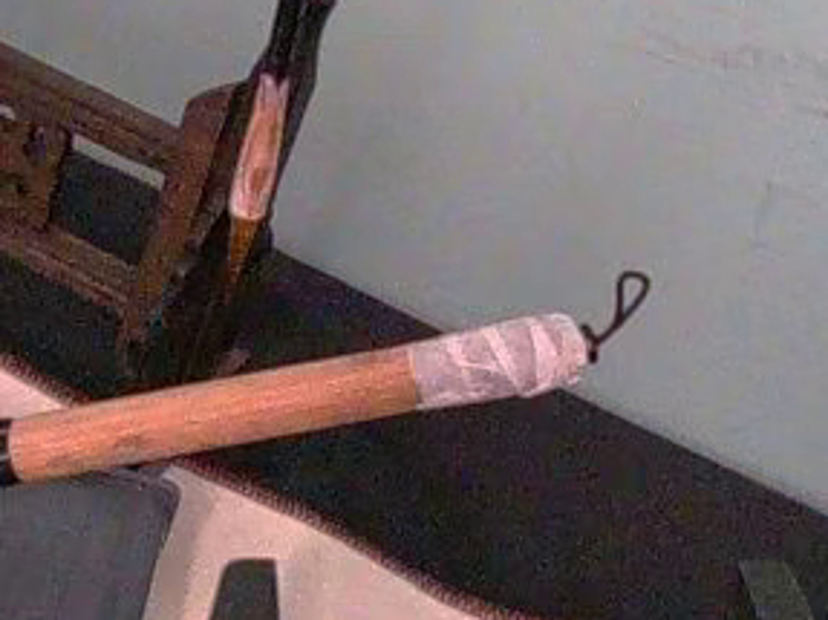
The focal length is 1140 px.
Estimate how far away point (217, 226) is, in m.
0.291
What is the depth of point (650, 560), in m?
0.397
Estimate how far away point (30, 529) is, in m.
0.249
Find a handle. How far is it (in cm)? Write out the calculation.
Pixel: (523, 353)
Edges: (13, 459), (587, 344)
Apparent size = √((587 - 13)² + (459 - 344)²) = 585 px
Physical size ≈ 11.6 cm
Distance = focal length · physical size / apparent size = 1140 · 11.6 / 585 = 22.6 cm
